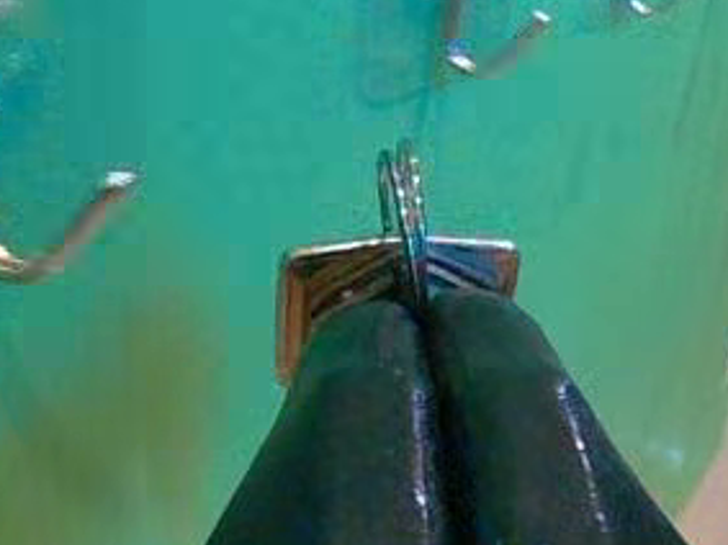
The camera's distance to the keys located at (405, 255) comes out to 11 centimetres.
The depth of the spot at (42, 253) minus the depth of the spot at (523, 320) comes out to 3 centimetres.
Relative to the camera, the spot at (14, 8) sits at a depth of 10 centimetres.
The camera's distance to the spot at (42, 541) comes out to 13 centimetres.
